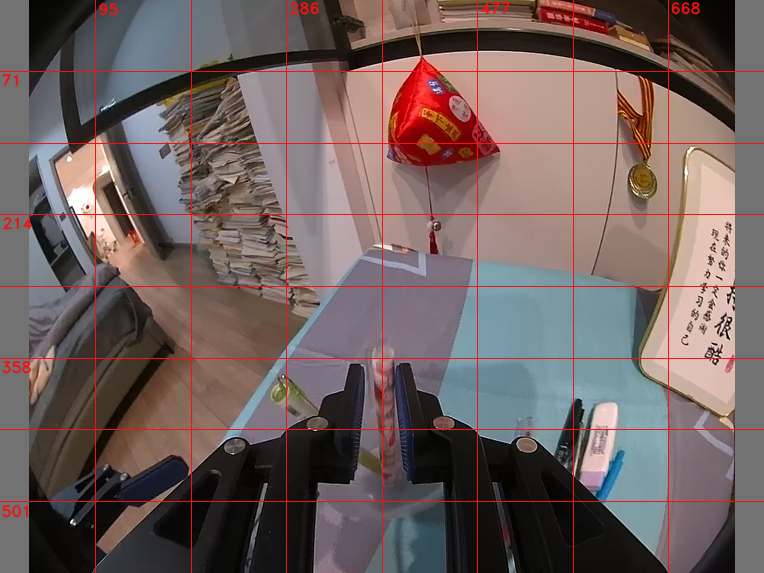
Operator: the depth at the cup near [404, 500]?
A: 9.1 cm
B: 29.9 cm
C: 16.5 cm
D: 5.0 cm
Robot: C: 16.5 cm
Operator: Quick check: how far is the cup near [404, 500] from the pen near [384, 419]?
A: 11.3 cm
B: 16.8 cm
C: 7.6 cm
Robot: A: 11.3 cm
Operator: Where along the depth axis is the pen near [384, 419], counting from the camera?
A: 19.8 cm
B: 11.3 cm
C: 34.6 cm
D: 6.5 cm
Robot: B: 11.3 cm
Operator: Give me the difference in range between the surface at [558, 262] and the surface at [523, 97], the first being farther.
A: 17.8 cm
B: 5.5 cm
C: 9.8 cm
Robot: A: 17.8 cm
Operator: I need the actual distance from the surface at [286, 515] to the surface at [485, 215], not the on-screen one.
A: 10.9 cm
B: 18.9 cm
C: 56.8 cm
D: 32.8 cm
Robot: C: 56.8 cm
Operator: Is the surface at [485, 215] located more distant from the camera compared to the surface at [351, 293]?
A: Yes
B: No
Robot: A: Yes
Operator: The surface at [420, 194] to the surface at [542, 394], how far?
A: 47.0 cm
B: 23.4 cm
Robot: A: 47.0 cm
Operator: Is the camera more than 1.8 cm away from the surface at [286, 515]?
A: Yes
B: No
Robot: A: Yes
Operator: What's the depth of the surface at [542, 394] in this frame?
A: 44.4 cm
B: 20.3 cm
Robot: B: 20.3 cm
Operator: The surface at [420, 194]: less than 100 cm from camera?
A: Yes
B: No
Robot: A: Yes
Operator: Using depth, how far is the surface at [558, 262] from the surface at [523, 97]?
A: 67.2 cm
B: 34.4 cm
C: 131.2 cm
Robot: B: 34.4 cm
